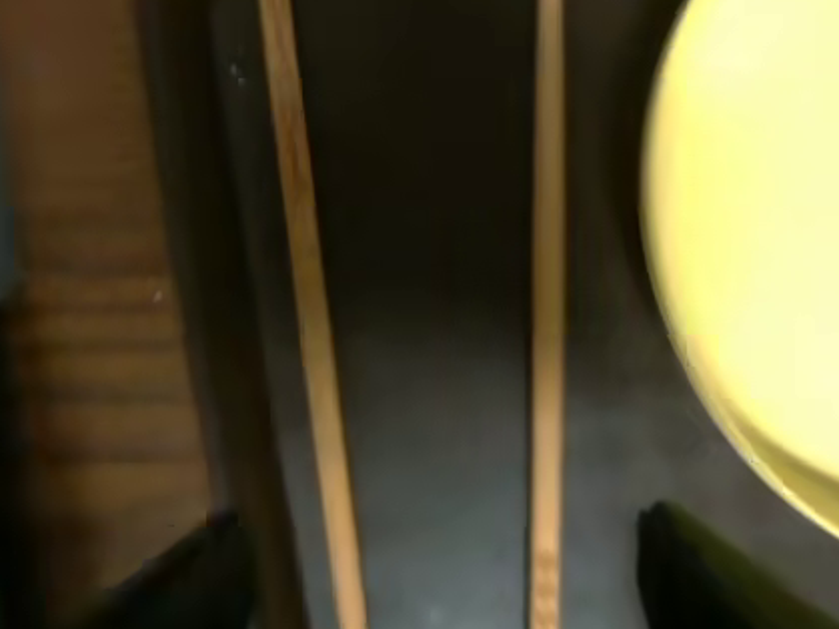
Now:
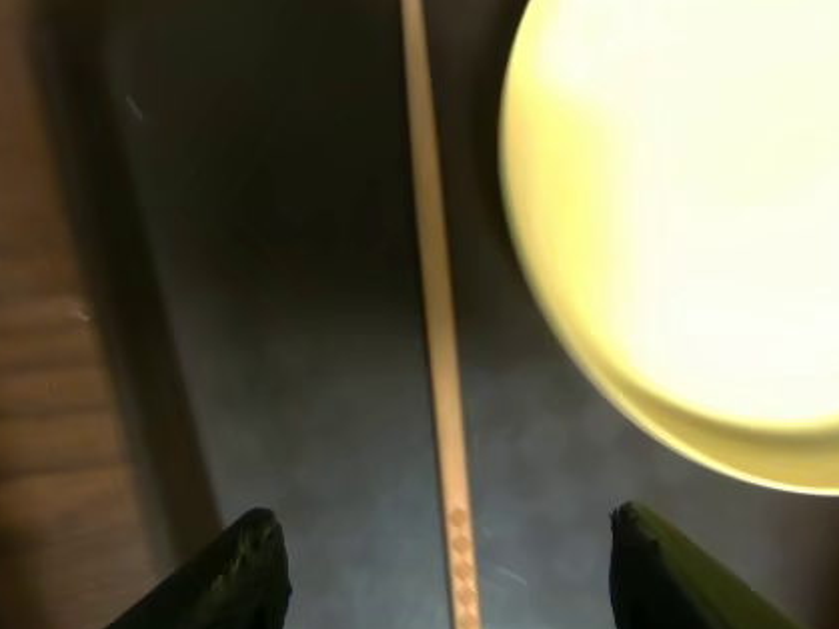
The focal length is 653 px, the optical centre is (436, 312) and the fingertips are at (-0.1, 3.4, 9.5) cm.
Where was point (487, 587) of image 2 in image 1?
out of view
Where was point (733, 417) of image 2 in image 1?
out of view
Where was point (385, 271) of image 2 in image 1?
[491, 286]
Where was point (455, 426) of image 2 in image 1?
[552, 457]
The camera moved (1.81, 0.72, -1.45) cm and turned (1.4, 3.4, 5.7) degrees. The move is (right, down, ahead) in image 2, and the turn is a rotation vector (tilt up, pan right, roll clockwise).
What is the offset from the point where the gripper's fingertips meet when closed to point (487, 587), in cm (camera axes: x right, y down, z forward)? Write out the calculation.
Match in image 1: out of view, so can't triangulate
Estimated depth ≈ 18.2 cm
Right of the camera = (x - centre x) × depth / focal length = (487 - 436) × 18.2 / 653 = 1.4 cm
Down from the camera = (y - centre y) × depth / focal length = (587 - 312) × 18.2 / 653 = 7.7 cm
Offset = (right, down, depth) - fingertips = (1.4, 7.7, 18.2) - (-0.1, 3.4, 9.5) = (1.5, 4.3, 8.7) cm
Between the fingers? no
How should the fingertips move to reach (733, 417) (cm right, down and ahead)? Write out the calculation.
Match in image 1: out of view, so can't triangulate
Estimated depth ≈ 18.8 cm
Right of the camera = (x - centre x) × depth / focal length = (733 - 436) × 18.8 / 653 = 8.6 cm
Down from the camera = (y - centre y) × depth / focal length = (417 - 312) × 18.8 / 653 = 3.0 cm
Offset = (right, down, depth) - fingertips = (8.6, 3.0, 18.8) - (-0.1, 3.4, 9.5) = (8.7, -0.4, 9.3) cm
Between the fingers? no
